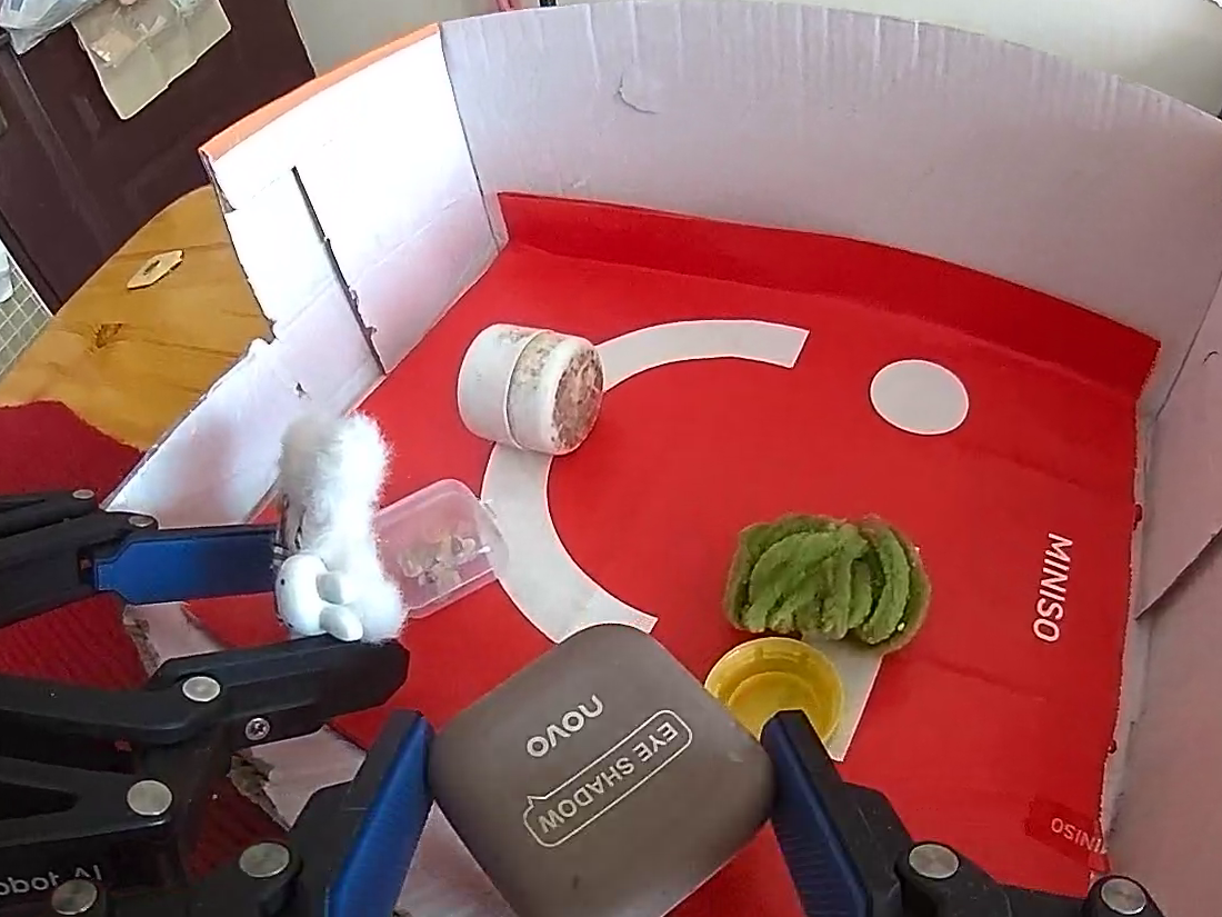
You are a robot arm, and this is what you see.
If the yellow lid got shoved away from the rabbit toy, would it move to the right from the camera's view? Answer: yes
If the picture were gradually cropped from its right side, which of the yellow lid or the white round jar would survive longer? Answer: the white round jar
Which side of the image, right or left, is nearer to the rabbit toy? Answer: left
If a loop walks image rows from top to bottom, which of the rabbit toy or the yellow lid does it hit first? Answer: the rabbit toy
